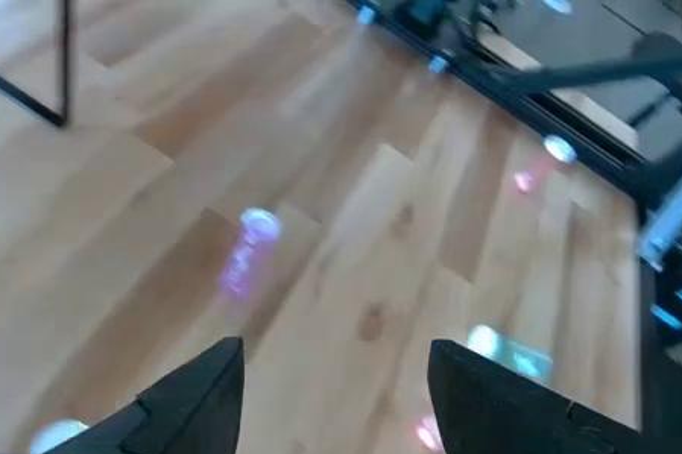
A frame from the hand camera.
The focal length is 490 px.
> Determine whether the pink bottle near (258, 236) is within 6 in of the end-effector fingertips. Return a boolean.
false
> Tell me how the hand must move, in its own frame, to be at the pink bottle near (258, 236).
left by 1.6 in, down by 1.6 in, forward by 10.0 in
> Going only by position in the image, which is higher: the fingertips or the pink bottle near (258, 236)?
the pink bottle near (258, 236)
